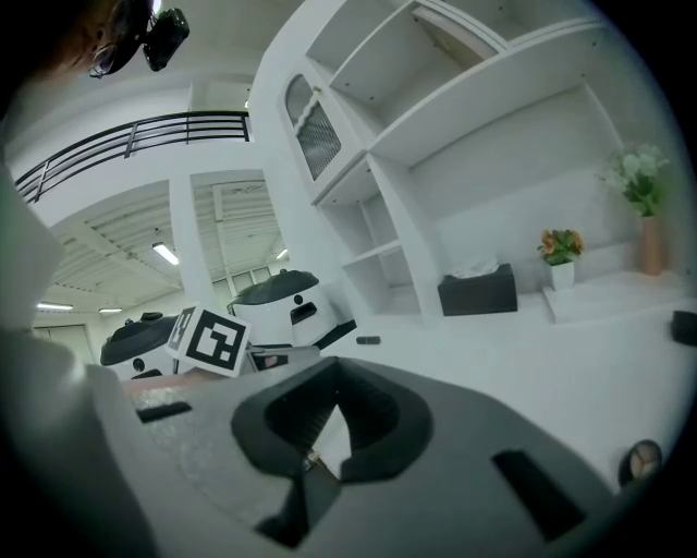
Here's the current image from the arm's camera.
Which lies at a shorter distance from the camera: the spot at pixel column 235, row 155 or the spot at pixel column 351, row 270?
spot at pixel column 351, row 270
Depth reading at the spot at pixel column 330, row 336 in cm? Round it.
74
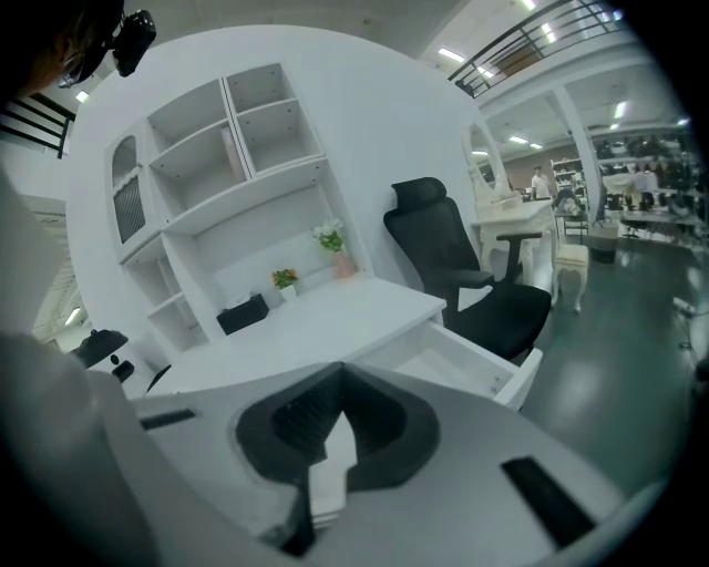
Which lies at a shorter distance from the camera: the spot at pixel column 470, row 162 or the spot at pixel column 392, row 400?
spot at pixel column 392, row 400
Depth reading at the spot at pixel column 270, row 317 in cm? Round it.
67
